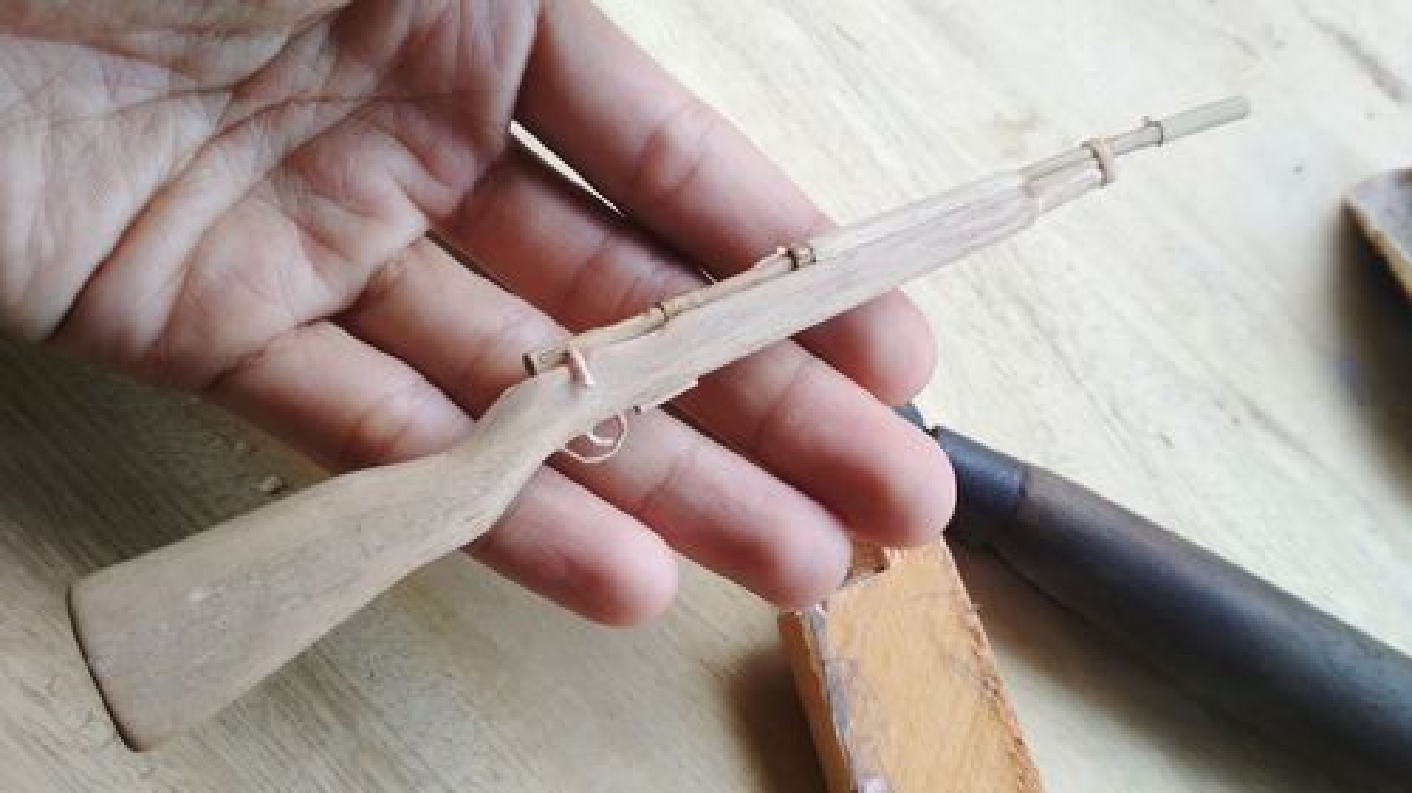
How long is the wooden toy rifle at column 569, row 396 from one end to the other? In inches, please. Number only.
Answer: 6.8
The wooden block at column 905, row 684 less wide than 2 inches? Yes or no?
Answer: Yes.
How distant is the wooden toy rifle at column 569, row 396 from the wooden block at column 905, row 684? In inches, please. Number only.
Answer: 2.9
